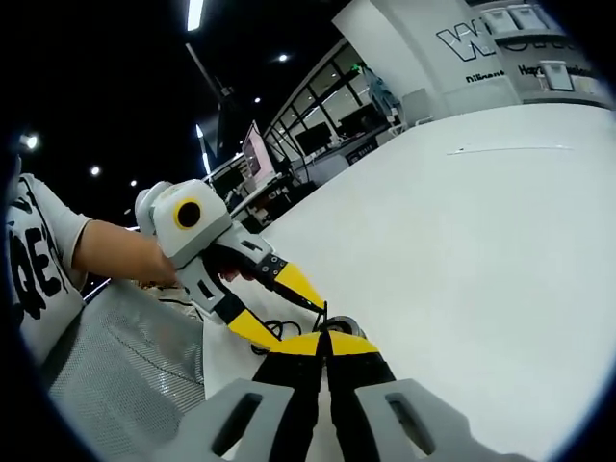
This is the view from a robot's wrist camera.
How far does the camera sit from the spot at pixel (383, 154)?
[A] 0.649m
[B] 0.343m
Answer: [A]
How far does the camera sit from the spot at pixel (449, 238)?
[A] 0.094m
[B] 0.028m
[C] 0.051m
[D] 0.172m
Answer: [D]
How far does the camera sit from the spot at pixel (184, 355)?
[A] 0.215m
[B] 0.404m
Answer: [A]
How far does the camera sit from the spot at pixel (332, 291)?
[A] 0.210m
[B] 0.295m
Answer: [A]
